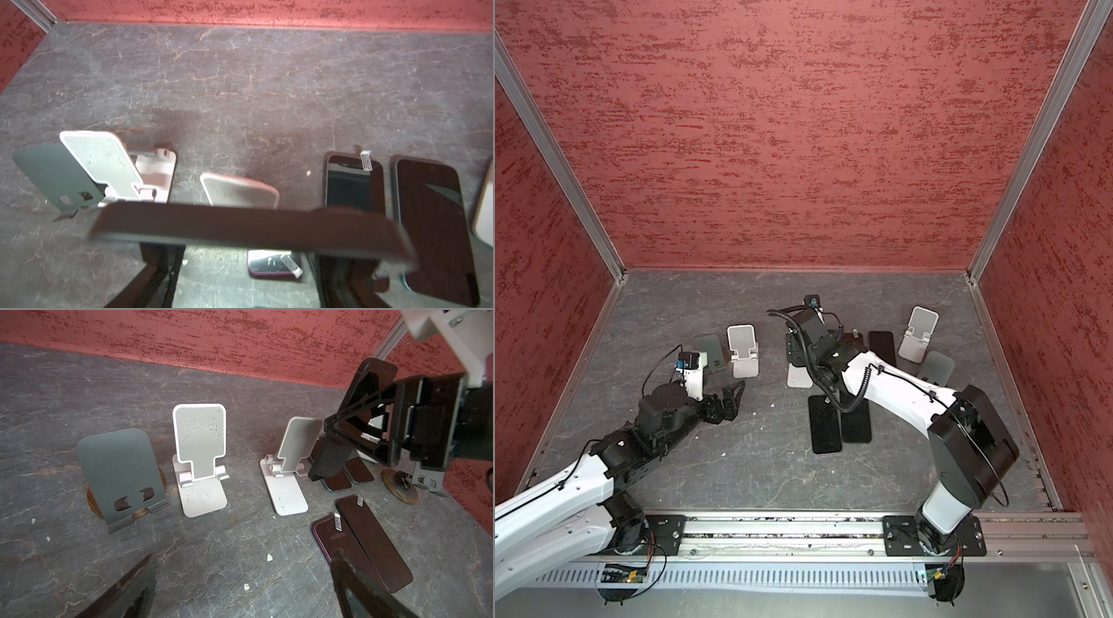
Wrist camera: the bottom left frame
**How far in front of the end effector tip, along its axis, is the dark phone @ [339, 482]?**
25.4 centimeters.

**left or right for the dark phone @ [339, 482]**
Right.

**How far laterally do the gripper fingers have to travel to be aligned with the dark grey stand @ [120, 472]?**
13.9 centimeters left.

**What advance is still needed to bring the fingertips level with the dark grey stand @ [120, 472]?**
11.2 centimeters.

